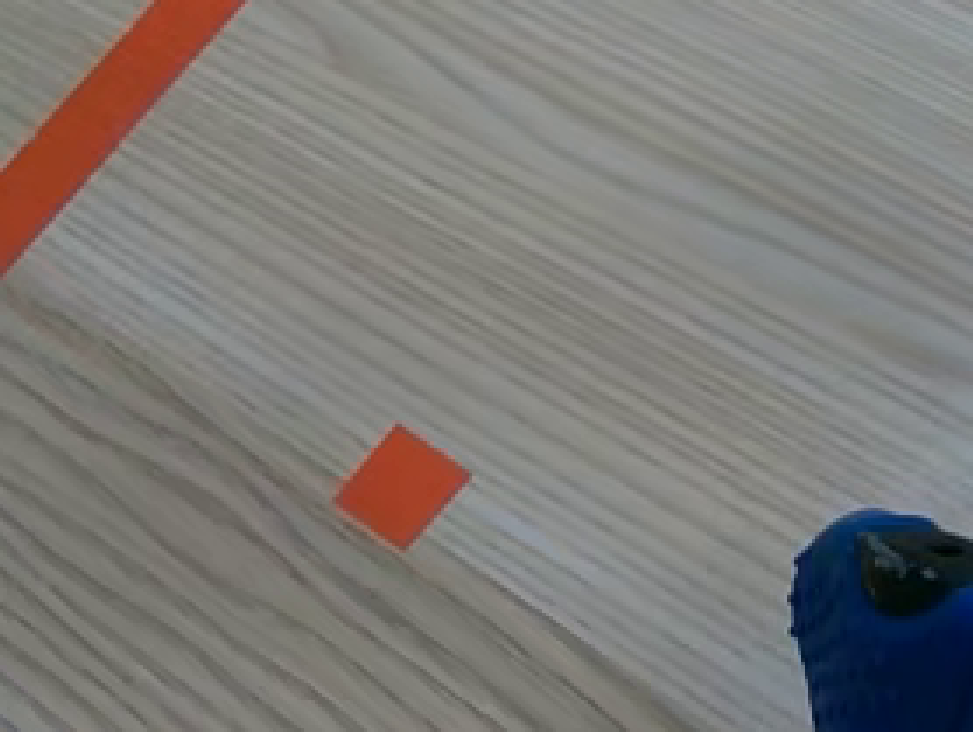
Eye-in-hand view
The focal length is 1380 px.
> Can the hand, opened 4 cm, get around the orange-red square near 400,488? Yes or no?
Yes
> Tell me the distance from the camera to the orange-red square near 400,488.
~26.5 cm
